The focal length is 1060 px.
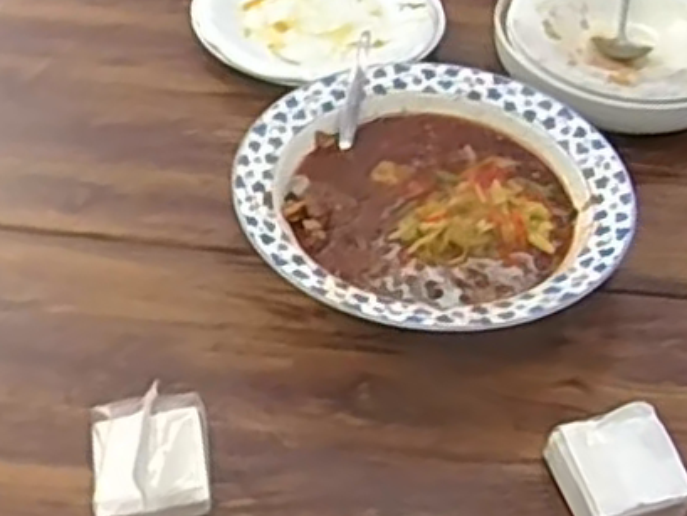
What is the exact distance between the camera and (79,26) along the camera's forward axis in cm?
129.6

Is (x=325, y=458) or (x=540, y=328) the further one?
(x=540, y=328)

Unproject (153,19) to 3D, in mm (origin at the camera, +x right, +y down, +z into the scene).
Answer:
(-230, -290, 1301)

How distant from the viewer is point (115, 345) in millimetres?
965

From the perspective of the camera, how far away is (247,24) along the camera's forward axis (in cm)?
128.9

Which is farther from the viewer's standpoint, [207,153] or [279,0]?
[279,0]

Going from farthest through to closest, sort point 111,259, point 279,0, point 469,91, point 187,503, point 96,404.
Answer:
point 279,0, point 469,91, point 111,259, point 96,404, point 187,503

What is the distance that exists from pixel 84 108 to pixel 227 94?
16.0cm

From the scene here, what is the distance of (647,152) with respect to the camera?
1193 millimetres

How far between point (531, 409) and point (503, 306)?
9.9 centimetres

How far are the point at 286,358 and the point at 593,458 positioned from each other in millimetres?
287

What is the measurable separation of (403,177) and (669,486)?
40.4 centimetres

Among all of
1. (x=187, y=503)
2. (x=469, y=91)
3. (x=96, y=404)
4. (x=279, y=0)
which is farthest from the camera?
(x=279, y=0)

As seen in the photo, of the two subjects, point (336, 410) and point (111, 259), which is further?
point (111, 259)

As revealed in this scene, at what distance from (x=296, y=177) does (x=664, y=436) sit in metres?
0.42

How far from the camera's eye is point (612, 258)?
95.9 cm

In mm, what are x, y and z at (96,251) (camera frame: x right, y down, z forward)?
(-238, -7, 1044)

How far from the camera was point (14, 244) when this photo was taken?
1.05 m

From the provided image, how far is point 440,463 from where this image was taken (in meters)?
0.90

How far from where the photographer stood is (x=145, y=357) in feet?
3.14

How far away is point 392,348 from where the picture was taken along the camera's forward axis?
986mm

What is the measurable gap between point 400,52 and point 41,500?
2.128 feet

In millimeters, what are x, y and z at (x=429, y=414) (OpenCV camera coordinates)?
(75, 136, 929)
